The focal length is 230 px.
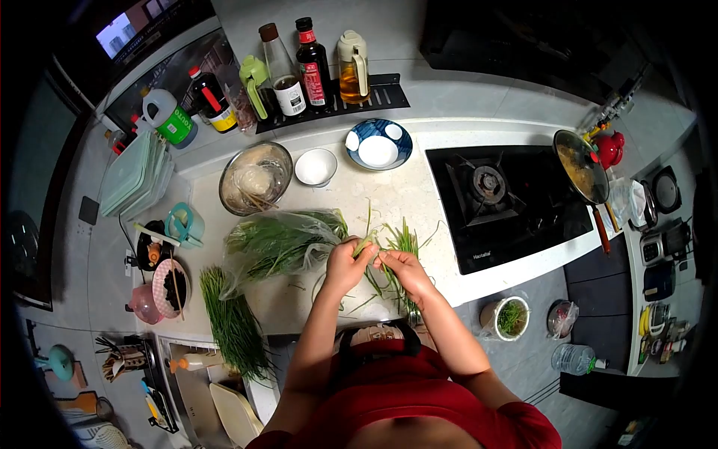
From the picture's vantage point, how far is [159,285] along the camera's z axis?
565 millimetres

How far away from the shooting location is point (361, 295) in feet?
2.018

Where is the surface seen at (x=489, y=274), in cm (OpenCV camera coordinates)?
(40.2, 14.7, 61.6)

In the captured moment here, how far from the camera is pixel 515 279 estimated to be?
1.981 feet

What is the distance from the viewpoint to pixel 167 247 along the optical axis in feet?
2.214

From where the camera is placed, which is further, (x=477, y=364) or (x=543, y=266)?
(x=543, y=266)

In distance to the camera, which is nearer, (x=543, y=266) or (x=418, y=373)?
(x=418, y=373)

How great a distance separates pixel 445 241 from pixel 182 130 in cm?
94.1

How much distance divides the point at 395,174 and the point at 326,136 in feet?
0.874

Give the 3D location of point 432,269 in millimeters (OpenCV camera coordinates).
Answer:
(210, 123, 630)

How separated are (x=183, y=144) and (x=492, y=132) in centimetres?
123.0

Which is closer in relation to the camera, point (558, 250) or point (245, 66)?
point (245, 66)

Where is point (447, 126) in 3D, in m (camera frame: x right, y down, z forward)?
(0.326, -0.370, 0.749)

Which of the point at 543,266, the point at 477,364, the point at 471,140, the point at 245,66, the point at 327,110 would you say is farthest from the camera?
the point at 471,140

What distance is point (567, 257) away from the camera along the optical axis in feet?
2.019

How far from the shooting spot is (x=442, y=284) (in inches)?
24.27

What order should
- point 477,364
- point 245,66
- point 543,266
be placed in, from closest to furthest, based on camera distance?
point 477,364 → point 245,66 → point 543,266

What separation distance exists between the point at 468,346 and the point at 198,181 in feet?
3.354

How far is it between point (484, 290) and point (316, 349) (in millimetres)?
515

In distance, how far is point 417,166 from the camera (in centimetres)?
73.5

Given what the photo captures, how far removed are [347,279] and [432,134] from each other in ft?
2.089

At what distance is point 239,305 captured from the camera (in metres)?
0.608

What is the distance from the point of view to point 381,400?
0.215m
